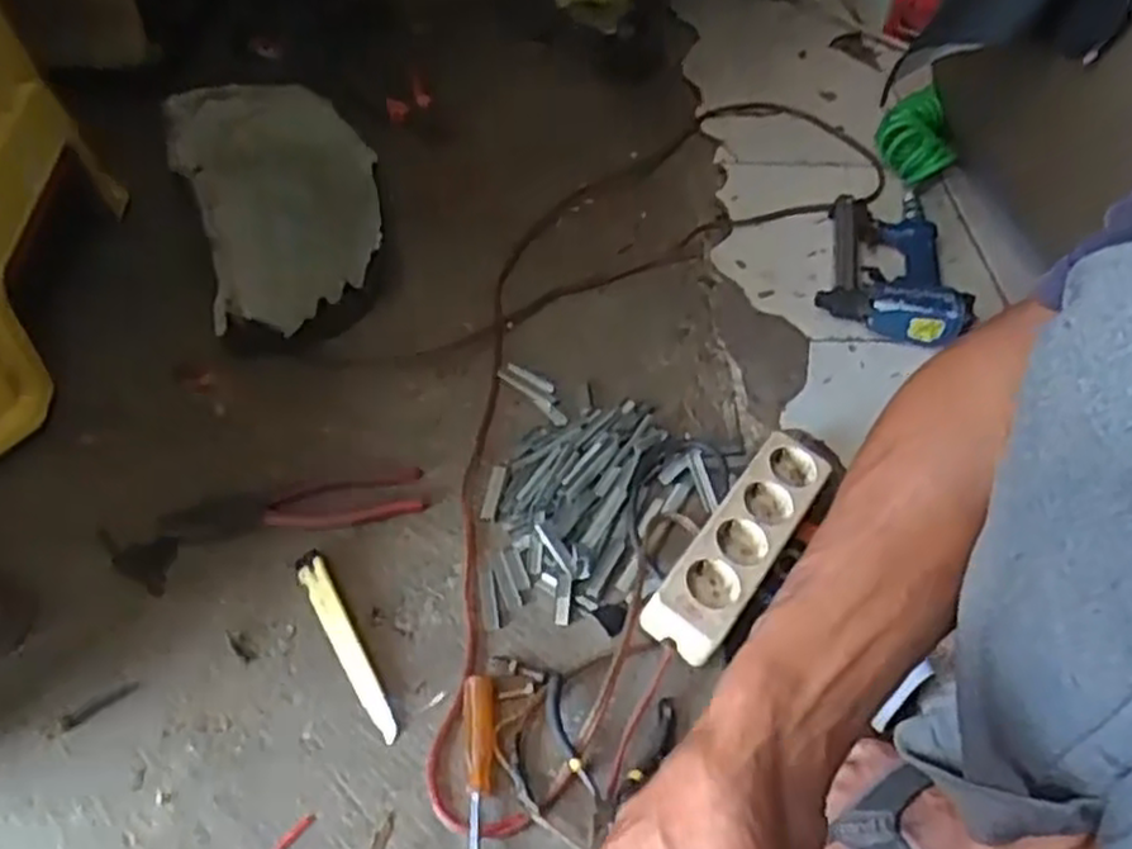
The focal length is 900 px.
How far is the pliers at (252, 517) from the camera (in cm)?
69.3
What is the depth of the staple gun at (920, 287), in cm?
92.2
